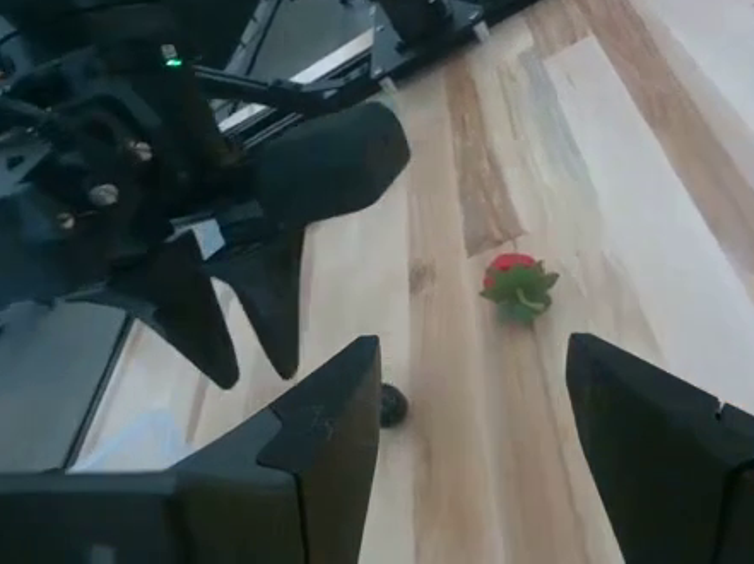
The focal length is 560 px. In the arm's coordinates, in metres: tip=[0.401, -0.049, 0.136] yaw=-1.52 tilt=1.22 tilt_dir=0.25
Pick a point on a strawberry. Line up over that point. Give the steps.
Strawberry: at (517, 282)
Spot straight below the gripper: below the image
Gap right in the image ≈ -0.020 m
Gap up in the image ≈ 0.132 m
Image right, in the arm's axes = (cos(yaw), sin(yaw)) = (cos(-1.52), sin(-1.52)) = (0.051, -0.999)
Image up, in the arm's axes = (-sin(yaw), cos(yaw)) = (0.999, 0.051)
Move = gap right * image right + gap up * image up = -0.020 * (0.051, -0.999) + 0.132 * (0.999, 0.051) = (0.131, 0.027) m
New position = tip + move = (0.401, -0.049) + (0.131, 0.027) = (0.532, -0.022) m
Length of the move = sqrt(0.131^2 + 0.027^2) = 0.134 m
Lined up before moving (within 0.02 m)? 0.134 >= 0.02, so no
